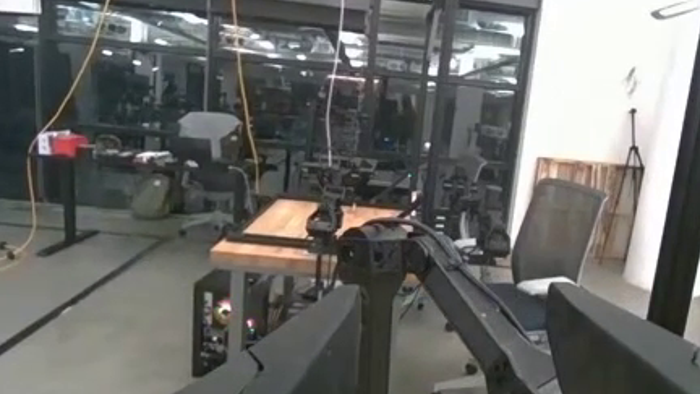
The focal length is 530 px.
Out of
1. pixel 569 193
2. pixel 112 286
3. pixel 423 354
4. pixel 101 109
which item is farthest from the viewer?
pixel 101 109

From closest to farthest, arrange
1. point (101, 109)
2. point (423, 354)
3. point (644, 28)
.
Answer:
point (423, 354), point (644, 28), point (101, 109)

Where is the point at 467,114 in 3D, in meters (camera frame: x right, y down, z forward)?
(1.058, -0.740, 4.633)

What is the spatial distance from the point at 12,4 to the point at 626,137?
17.341ft

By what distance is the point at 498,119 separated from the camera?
4625mm

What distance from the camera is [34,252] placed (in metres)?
4.300

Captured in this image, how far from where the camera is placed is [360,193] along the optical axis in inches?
124.02

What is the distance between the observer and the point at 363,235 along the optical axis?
1.896 ft

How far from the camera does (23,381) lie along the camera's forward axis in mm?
2577

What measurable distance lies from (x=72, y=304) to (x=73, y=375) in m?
0.898

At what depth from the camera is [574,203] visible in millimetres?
2408

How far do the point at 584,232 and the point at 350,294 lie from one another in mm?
2461

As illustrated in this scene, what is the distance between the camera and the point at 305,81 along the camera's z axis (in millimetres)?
4671

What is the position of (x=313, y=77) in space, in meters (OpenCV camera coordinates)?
(-0.300, -1.041, 4.665)

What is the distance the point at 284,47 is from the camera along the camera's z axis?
4.652m

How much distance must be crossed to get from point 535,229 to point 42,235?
159.90 inches

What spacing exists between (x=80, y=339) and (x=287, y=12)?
3004 millimetres

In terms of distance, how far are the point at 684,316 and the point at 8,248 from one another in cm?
475.0

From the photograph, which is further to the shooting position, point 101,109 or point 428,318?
point 101,109

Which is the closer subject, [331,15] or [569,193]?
[569,193]

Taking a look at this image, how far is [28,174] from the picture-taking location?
4754 mm

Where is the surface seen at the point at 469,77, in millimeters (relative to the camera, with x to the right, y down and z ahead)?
(1068, -1069, 4618)

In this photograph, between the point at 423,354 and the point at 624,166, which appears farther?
the point at 624,166
